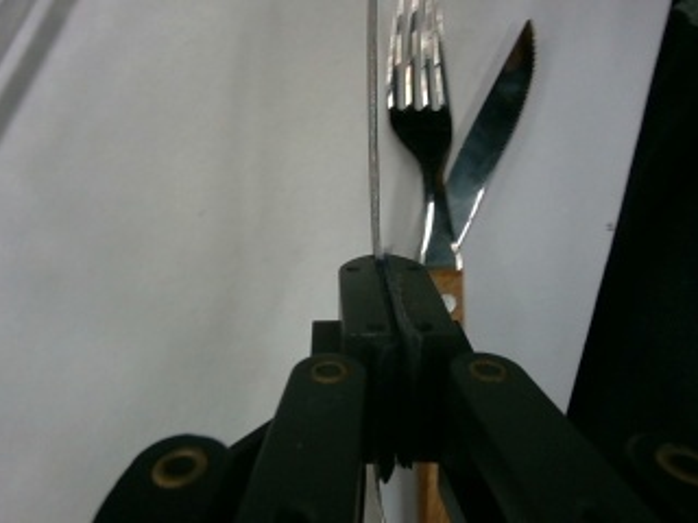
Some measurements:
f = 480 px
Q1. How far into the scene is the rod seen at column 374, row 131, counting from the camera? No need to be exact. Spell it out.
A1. Seventeen centimetres

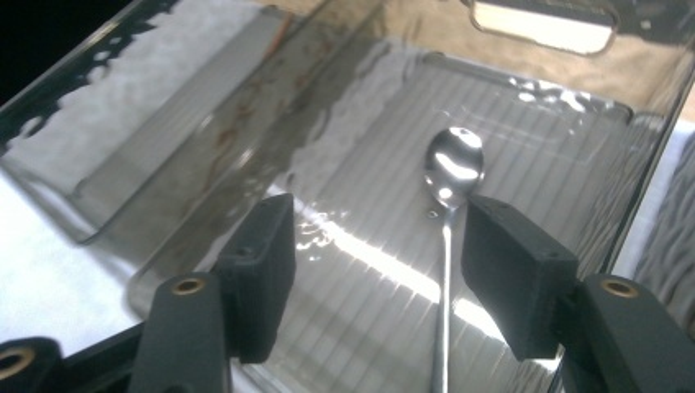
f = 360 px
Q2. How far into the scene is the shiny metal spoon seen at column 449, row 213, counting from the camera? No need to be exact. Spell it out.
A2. Twenty-two centimetres

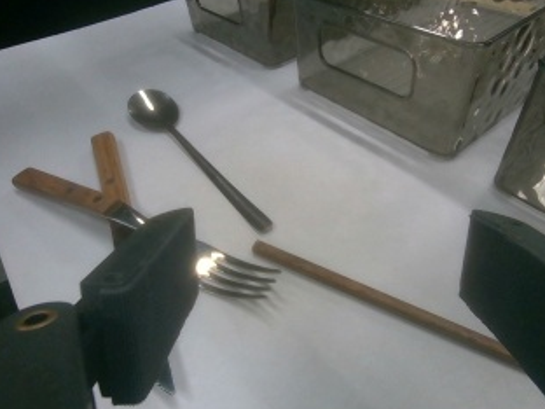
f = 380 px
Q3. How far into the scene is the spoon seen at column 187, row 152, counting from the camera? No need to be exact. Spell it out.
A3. Twenty-seven centimetres

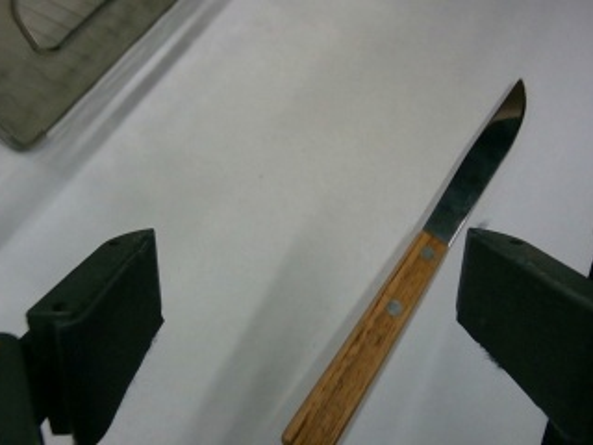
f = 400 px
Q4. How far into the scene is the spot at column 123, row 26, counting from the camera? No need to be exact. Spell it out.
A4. Nineteen centimetres

